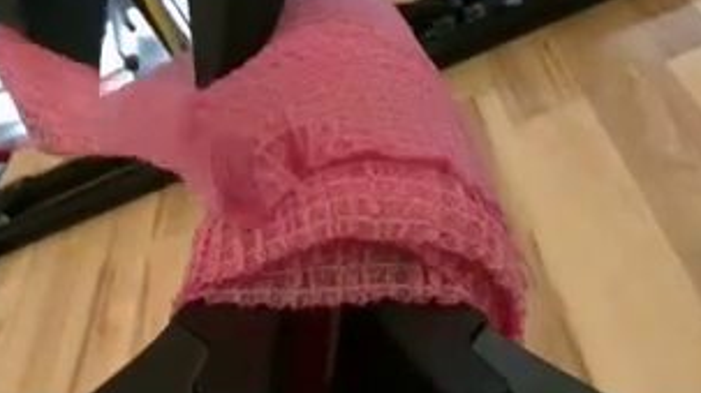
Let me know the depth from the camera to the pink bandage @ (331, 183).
3.8 inches
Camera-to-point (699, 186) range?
14.9 inches
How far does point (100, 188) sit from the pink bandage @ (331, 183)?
21.9 inches
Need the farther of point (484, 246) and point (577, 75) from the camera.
point (577, 75)
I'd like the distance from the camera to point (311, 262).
3.5 inches
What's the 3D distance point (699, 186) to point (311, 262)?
13.1 inches
